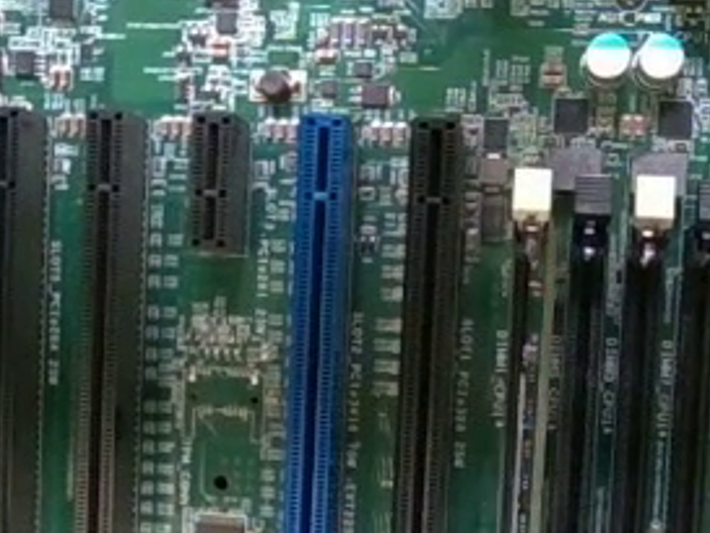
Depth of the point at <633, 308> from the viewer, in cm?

Maybe 18.3 cm.

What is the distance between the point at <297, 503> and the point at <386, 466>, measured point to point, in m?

Somewhere around 0.018 m.

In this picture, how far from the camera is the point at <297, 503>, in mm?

Roughly 188 mm.

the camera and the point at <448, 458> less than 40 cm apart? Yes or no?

Yes

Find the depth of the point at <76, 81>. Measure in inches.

Somewhere near 8.2 in.

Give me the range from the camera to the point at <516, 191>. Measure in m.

The point at <516, 191> sits about 0.174 m away.

